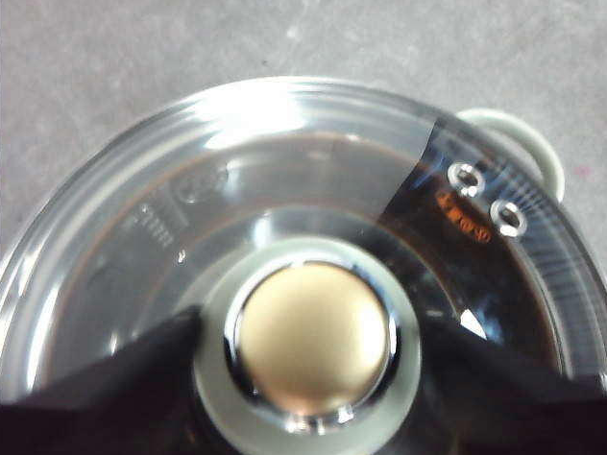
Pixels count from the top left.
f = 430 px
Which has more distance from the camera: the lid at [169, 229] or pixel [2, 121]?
pixel [2, 121]
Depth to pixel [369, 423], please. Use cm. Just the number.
12.1
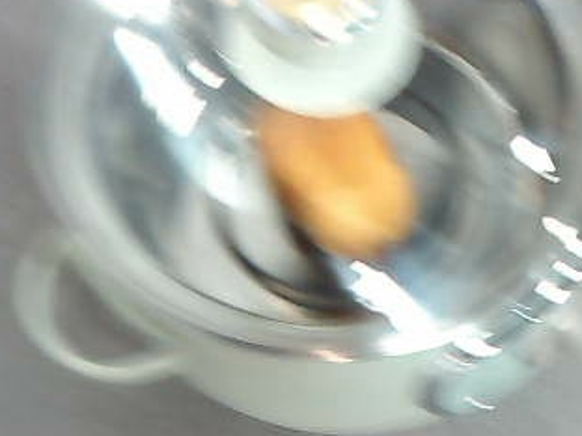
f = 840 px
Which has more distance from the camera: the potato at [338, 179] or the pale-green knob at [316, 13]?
potato
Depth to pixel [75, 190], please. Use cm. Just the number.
34.5
